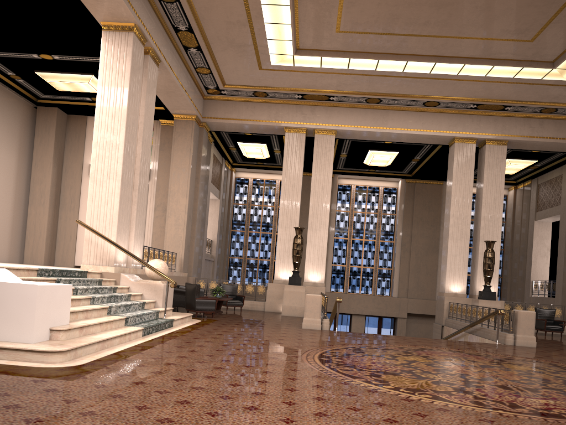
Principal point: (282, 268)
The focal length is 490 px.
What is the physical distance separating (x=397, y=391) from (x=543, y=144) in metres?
14.8

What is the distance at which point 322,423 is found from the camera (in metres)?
3.73

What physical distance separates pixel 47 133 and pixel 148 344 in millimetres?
12566

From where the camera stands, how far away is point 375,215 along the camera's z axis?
23.9m

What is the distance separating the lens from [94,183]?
10497 mm

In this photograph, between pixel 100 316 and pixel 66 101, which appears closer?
pixel 100 316

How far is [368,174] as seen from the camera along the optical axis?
2313cm

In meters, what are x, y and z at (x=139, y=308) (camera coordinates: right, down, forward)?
(-2.76, 0.77, 9.34)

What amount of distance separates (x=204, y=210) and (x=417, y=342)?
36.1ft

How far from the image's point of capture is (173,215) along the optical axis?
1622 centimetres

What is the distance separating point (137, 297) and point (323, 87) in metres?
9.43

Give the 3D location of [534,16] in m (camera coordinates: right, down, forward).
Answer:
(5.69, -5.68, 11.00)

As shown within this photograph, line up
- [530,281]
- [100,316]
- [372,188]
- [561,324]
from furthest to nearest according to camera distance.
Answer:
[372,188], [530,281], [561,324], [100,316]

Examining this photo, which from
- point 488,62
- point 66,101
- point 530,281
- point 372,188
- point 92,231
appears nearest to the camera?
point 92,231

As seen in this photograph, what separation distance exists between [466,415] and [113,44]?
1023cm

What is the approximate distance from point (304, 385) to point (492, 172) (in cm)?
1403

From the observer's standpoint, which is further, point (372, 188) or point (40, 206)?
point (372, 188)

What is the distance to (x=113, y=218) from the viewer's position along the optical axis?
411 inches

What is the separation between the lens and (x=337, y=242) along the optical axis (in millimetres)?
23970

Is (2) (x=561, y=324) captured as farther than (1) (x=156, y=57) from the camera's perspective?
Yes

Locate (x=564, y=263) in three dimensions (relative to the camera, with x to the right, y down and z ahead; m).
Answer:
(10.54, -0.18, 18.27)

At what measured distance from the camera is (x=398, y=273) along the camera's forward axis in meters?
23.2

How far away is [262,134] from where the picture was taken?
18.4 metres
